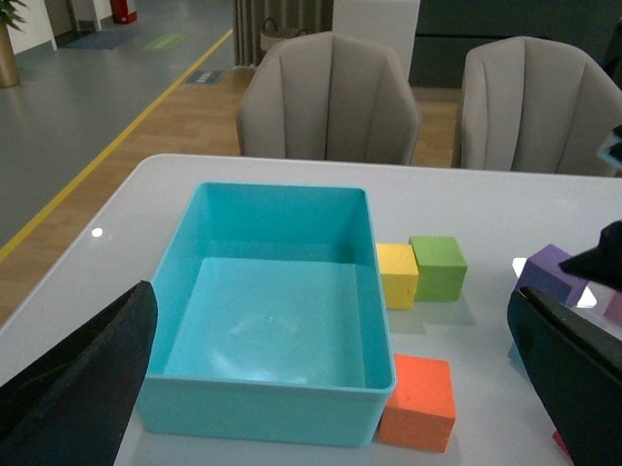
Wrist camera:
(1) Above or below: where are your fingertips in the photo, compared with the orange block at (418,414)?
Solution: Above.
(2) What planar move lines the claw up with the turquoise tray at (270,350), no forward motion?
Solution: 1.1 inches left; 12.9 inches down.
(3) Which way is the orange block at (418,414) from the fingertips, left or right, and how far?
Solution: 4.1 inches right.
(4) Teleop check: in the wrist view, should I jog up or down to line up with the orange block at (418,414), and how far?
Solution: 11.0 inches down.
